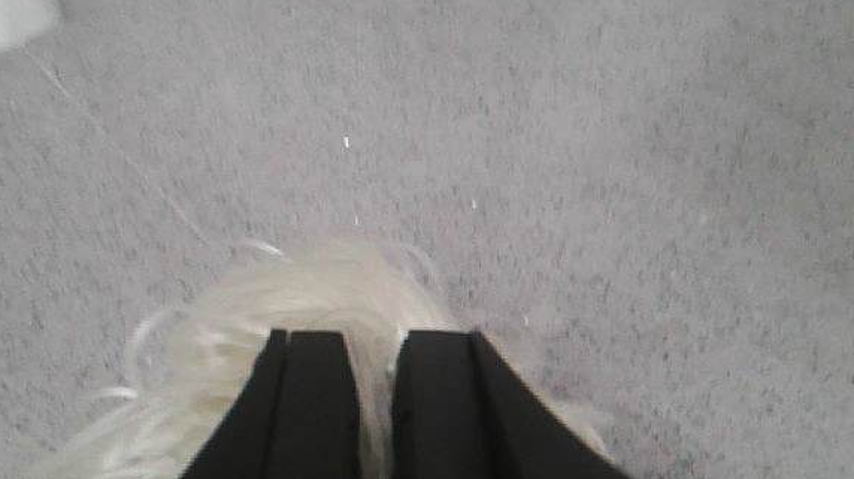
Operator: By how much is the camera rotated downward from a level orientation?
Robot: 52°
